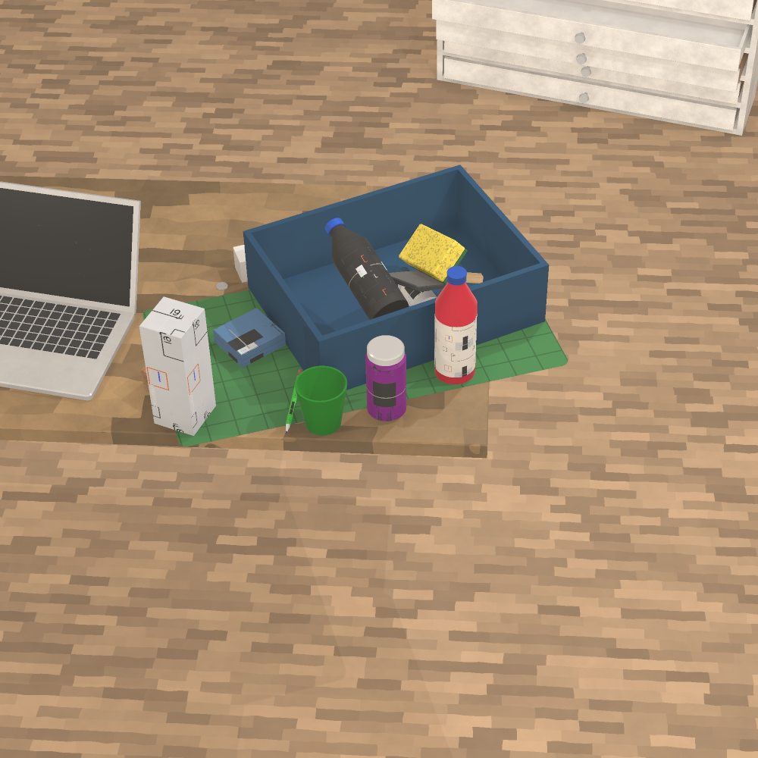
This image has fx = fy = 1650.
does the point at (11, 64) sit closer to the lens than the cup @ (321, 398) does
No
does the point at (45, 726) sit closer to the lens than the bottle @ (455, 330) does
No
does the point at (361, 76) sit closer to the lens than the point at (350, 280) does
No
